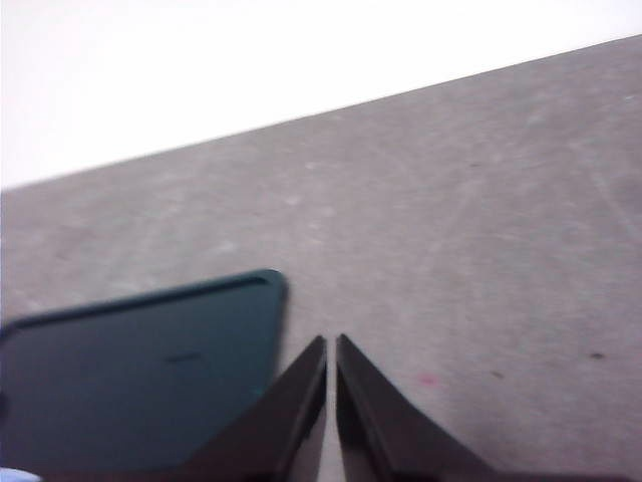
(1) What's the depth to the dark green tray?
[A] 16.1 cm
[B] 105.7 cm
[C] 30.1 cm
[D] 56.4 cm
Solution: C
